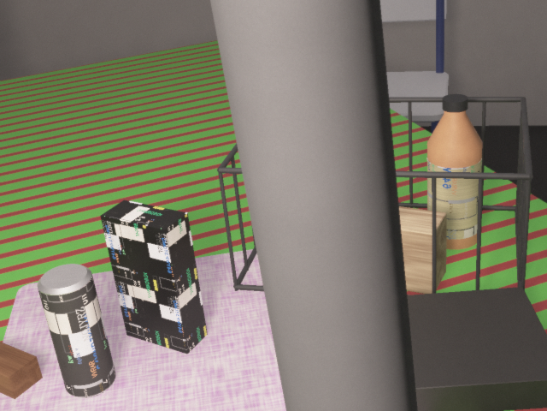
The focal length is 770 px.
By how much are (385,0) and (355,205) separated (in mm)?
2477

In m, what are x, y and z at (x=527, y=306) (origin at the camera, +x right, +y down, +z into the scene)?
(0.266, 0.105, 0.804)

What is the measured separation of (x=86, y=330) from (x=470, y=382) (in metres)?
0.370

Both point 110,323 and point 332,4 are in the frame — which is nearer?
point 332,4

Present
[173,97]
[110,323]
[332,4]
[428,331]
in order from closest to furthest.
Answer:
[332,4] → [428,331] → [110,323] → [173,97]

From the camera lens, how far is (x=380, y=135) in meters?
0.231

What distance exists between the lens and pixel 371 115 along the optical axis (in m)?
0.225

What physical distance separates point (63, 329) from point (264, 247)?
550mm

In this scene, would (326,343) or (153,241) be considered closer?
(326,343)

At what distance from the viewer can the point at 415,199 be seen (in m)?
1.120

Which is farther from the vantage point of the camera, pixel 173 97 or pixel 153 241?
pixel 173 97

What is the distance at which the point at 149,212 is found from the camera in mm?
807

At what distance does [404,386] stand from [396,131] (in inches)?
43.96

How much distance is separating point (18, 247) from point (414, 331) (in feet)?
1.991

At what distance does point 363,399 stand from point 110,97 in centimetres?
150.8

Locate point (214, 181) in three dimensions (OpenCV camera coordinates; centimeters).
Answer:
(-9.6, -3.9, 124.3)

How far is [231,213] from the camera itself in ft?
3.723

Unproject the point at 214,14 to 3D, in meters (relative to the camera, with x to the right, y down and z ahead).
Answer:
(-0.017, -0.056, 0.224)

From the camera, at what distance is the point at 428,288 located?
895 millimetres

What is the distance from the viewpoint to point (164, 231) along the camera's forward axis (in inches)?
30.41

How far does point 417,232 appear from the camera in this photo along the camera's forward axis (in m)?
0.868

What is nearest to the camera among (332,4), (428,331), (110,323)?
(332,4)

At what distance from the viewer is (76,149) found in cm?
142.7
